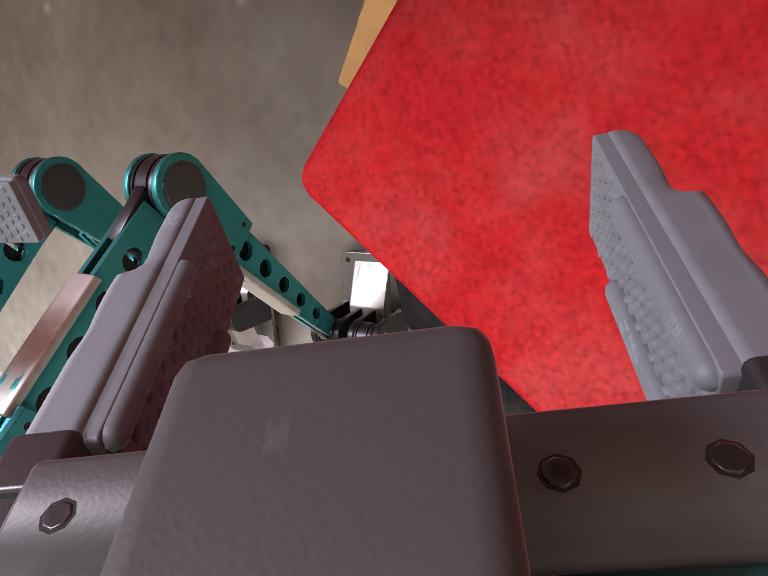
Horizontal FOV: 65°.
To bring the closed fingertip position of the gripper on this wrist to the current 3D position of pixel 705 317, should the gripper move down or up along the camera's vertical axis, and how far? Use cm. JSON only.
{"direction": "down", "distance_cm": 2.4}

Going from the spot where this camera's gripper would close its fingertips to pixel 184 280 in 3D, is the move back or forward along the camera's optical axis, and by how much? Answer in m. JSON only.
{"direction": "back", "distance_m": 0.027}

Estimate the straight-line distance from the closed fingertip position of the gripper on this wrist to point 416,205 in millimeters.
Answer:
165

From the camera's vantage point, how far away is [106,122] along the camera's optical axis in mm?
1199

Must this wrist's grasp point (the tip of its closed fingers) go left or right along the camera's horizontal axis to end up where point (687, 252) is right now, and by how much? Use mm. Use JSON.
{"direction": "right", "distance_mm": 48}

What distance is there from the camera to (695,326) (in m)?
0.092

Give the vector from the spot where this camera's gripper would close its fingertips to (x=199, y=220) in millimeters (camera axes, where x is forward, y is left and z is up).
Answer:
(-10, 50, -3)

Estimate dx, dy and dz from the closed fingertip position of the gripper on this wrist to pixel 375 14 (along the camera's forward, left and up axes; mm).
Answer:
(392, 12, 229)

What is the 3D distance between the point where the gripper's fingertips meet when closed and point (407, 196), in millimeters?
166

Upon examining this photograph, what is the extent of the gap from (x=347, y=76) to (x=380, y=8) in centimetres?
9.9

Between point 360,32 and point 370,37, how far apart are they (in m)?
0.010

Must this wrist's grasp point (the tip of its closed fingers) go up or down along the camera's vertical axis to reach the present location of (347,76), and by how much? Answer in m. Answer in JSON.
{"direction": "up", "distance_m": 0.201}

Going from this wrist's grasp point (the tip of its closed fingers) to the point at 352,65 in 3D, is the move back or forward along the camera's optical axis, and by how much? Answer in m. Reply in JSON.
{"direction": "forward", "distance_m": 0.456}

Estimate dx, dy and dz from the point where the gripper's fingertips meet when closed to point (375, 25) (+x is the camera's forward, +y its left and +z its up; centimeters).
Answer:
(40.2, 1.3, 22.4)

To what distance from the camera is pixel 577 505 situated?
0.208 feet

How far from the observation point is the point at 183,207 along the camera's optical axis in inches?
5.92

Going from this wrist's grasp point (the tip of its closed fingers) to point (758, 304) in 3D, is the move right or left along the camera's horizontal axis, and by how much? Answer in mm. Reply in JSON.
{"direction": "right", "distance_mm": 52}

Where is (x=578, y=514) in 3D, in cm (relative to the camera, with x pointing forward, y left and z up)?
(6.3, -2.0, -2.4)

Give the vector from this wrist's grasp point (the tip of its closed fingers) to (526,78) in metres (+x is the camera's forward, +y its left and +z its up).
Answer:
(0.118, -0.060, 0.076)
